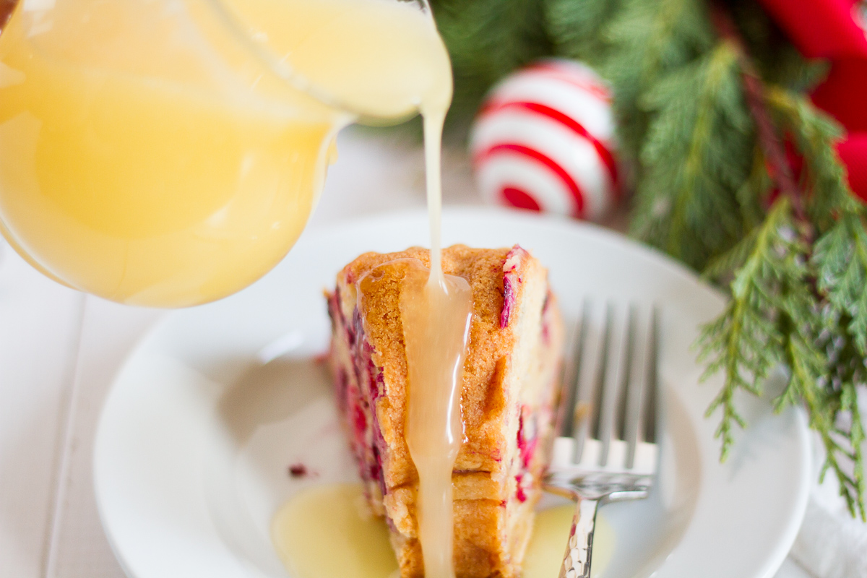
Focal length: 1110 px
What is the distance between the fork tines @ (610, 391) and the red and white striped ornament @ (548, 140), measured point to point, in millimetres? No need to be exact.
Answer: 101
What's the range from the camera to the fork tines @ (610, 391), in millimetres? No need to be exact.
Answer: 300
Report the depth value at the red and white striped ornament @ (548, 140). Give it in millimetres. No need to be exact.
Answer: 365
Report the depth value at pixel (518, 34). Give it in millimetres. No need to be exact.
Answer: 423
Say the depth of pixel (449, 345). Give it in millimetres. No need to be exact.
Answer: 260
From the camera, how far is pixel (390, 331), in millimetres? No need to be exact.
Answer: 264
